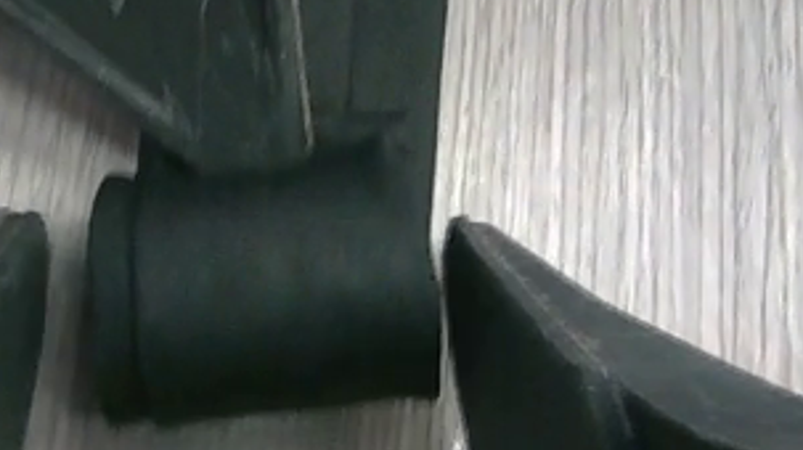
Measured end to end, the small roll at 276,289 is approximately 47mm.
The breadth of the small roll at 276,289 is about 32mm.
